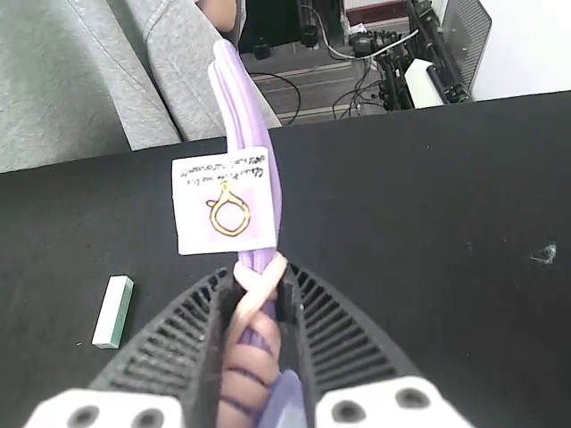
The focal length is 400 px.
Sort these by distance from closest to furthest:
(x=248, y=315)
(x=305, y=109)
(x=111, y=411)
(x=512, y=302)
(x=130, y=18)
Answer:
1. (x=111, y=411)
2. (x=248, y=315)
3. (x=512, y=302)
4. (x=130, y=18)
5. (x=305, y=109)

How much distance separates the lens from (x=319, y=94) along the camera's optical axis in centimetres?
140.8

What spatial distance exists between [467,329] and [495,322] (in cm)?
2.2

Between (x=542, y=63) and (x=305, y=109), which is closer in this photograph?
(x=542, y=63)

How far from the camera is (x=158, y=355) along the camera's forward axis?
0.308 feet

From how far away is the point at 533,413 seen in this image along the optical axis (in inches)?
10.76

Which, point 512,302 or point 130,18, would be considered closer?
point 512,302

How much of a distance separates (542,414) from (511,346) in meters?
0.046

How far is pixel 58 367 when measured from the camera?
0.349 metres

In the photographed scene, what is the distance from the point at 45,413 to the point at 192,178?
2.61 inches

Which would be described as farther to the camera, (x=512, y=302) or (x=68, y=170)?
(x=68, y=170)

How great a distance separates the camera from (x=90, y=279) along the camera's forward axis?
1.267 ft

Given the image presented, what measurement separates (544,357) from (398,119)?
24.3cm

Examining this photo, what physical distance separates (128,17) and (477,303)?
42.9 cm

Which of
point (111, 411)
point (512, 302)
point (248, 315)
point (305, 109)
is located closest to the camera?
point (111, 411)

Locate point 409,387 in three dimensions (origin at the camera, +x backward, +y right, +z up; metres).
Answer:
(-0.080, 0.026, -0.036)

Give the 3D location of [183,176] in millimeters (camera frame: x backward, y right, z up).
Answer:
(-120, -29, 9)

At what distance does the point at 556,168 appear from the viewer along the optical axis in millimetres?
358

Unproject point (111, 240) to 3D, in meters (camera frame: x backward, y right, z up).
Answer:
(-0.404, -0.167, -0.032)

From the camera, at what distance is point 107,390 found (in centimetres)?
8.4

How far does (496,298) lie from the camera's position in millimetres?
314

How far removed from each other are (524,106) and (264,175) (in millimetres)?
382

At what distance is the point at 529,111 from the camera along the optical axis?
1.288 feet
